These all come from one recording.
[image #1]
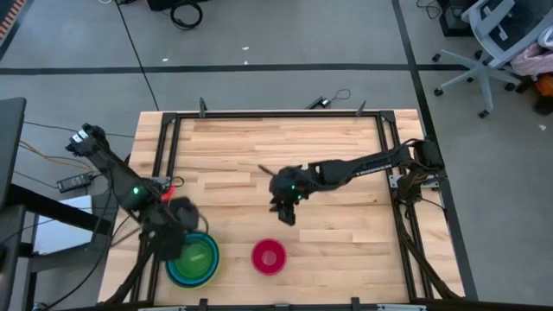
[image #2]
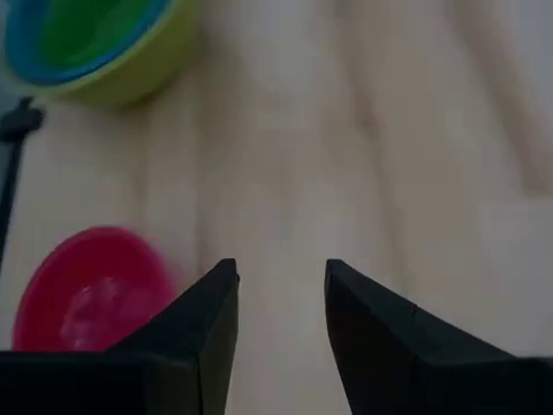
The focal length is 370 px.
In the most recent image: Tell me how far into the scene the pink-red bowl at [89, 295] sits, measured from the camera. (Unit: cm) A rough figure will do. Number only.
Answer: 25
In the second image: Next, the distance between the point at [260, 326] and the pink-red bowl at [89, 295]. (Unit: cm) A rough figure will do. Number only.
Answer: 12
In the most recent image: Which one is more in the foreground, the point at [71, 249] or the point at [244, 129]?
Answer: point at [71, 249]
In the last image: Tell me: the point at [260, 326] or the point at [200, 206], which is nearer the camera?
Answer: point at [260, 326]
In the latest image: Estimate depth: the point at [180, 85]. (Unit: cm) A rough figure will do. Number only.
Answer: 33
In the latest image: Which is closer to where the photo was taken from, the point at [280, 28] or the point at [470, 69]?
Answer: point at [470, 69]
